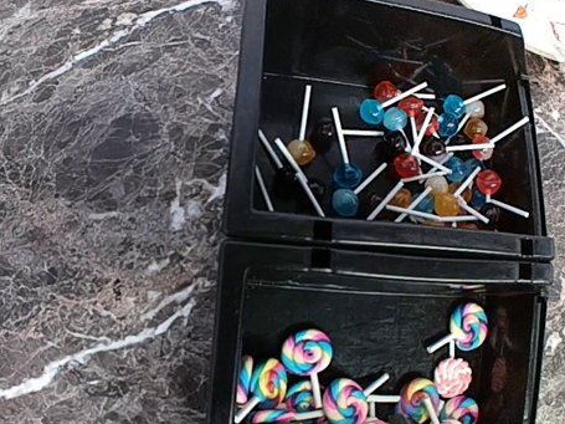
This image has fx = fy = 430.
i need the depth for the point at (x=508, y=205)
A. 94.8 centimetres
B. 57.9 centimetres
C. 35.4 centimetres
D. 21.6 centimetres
D.
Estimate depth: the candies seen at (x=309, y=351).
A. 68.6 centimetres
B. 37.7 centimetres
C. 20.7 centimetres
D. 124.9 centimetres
C.
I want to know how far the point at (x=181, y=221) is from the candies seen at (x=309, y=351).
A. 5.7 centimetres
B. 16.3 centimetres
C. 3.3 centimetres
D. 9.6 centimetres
D.
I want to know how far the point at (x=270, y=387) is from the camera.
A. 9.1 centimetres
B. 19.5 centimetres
B.
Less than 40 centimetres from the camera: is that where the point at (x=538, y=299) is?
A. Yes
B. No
A.
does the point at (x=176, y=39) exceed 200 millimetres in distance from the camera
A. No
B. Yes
B.
